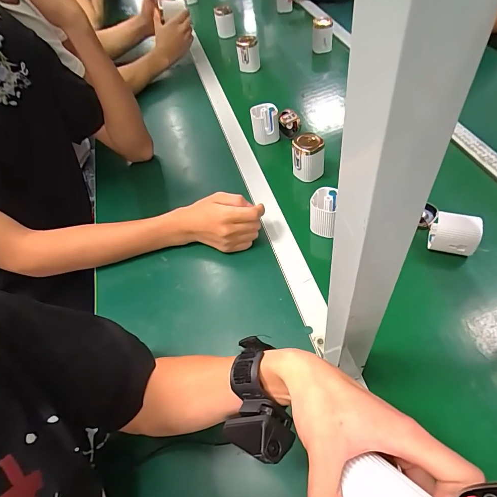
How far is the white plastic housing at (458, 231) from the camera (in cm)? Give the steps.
Edge pixels: (429, 230), (482, 238)
Real span ≈ 8.4 cm
Span in the image = √((482 - 429)² + (238 - 230)²) = 54 px
Focal length ≈ 340 px
Distance from the camera = focal length · real span / span in the image = 340 · 8.4 / 54 = 52.9 cm
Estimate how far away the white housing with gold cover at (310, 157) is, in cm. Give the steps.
Edge pixels: (307, 132), (307, 183)
Real span ≈ 9.9 cm
Span in the image = 183 - 132 = 51 px
Distance from the camera = focal length · real span / span in the image = 340 · 9.9 / 51 = 66.0 cm
